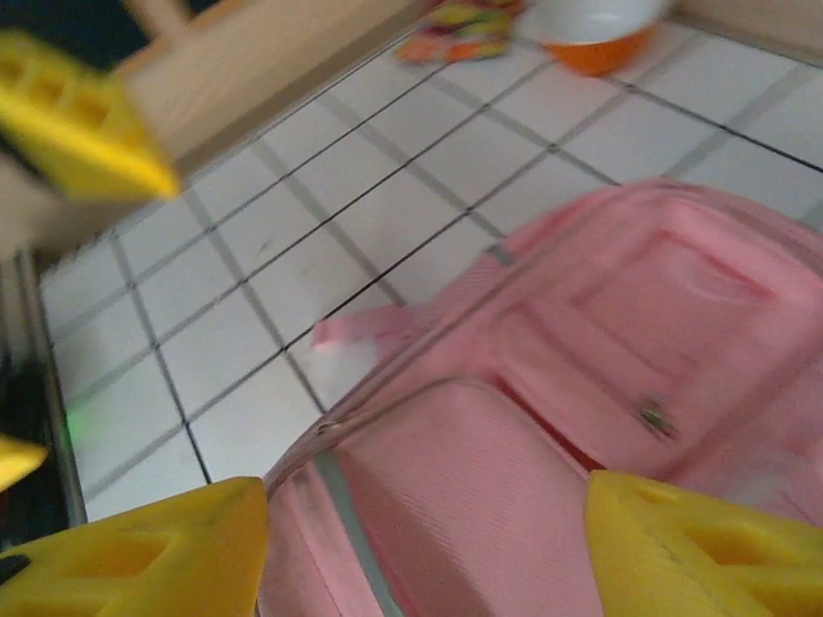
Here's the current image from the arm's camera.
How big is the gap between the gripper tips and the backpack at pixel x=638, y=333? Roughly is fine. Answer in a sentence.
I estimate 21 cm.

